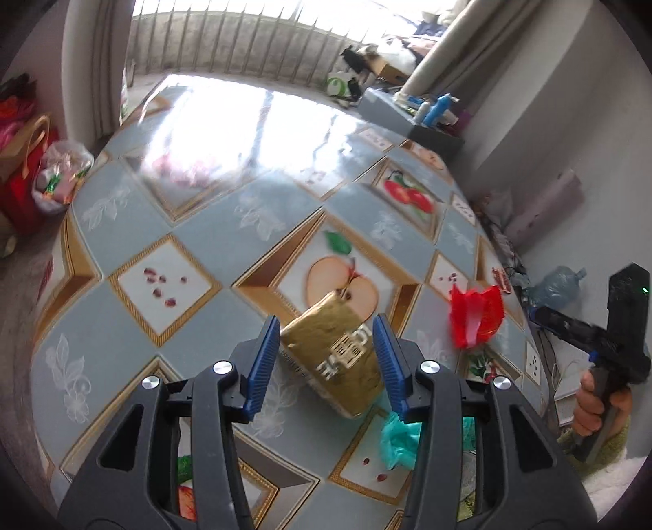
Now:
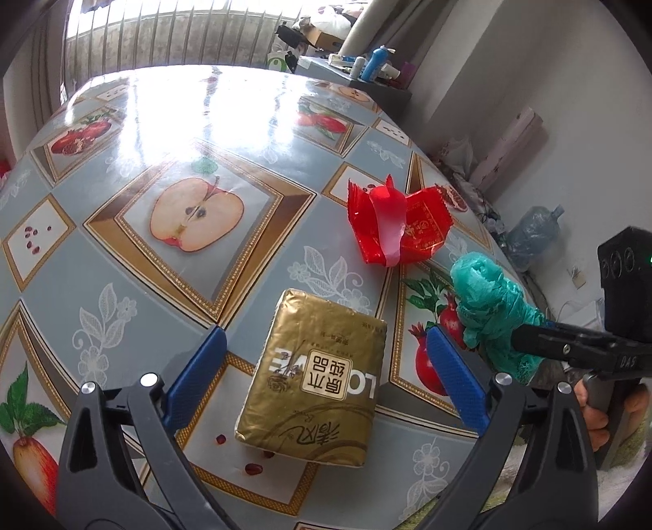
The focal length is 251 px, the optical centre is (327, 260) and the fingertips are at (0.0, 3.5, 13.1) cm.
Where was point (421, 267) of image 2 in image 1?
[480, 346]
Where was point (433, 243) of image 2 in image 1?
[491, 329]
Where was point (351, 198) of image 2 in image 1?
[453, 298]
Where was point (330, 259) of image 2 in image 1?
[431, 341]
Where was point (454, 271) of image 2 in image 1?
[502, 356]
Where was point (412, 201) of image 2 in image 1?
[484, 297]
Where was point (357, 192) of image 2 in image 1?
[457, 293]
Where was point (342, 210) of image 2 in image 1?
[439, 300]
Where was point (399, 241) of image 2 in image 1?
[476, 332]
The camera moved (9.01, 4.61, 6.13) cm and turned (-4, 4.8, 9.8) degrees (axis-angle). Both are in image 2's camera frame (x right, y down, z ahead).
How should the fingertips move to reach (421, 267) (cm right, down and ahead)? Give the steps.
Same point in image 1: (480, 346)
Lens distortion: too large to triangulate
Depth ≈ 19.6 cm
Right of the camera ≈ 7.8 cm
Down from the camera ≈ 0.6 cm
Offset = (right, down, depth) - fingertips = (7.8, 0.6, 19.6) - (0.0, 3.5, 13.1) = (7.8, -2.9, 6.5) cm
Would closing now pinch that exact spot? no
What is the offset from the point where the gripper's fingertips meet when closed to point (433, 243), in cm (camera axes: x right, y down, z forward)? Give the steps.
Same point in image 1: (491, 329)
Lens distortion: too large to triangulate
Depth ≈ 19.5 cm
Right of the camera ≈ 8.8 cm
Down from the camera ≈ -1.4 cm
Offset = (right, down, depth) - fingertips = (8.8, -1.4, 19.5) - (0.0, 3.5, 13.1) = (8.8, -4.9, 6.4) cm
Would closing now pinch that exact spot? no
